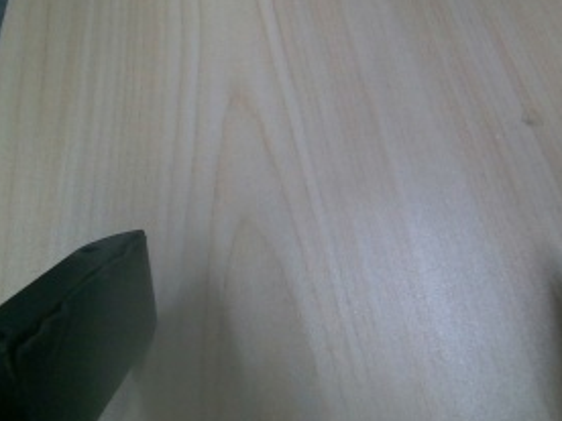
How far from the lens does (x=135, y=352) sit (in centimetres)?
7.9

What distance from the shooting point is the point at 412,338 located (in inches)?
3.59

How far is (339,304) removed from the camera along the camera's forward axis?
0.097 meters

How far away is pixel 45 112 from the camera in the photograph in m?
0.132

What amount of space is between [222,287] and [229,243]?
0.036 ft

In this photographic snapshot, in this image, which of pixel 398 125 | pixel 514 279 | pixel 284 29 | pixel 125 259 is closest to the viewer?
pixel 125 259

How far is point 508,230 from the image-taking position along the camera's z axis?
0.101 metres

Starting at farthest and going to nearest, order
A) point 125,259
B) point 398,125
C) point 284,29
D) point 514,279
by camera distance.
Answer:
point 284,29 > point 398,125 > point 514,279 > point 125,259

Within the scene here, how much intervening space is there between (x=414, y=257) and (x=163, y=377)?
0.060 m

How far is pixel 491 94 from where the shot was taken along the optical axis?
0.395ft

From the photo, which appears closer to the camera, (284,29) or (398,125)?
(398,125)

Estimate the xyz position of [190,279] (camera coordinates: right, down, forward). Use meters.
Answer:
(-0.020, 0.016, 0.103)

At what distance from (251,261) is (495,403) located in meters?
0.060

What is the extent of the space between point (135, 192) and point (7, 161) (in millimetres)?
37

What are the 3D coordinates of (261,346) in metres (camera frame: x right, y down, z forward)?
(-0.004, 0.029, 0.094)

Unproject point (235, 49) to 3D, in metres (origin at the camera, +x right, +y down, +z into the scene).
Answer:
(-0.013, -0.049, 0.137)

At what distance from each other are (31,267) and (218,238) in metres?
0.043

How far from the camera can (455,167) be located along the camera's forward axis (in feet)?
0.362

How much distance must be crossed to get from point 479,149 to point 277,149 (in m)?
0.053

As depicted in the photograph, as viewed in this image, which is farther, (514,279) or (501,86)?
(501,86)

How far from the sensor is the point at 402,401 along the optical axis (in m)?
0.086

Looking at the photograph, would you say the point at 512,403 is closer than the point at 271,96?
Yes

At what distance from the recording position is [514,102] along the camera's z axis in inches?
4.66
